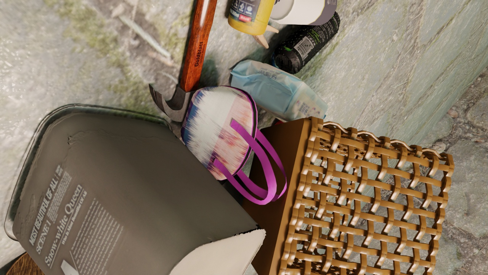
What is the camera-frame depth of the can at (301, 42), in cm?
58.3
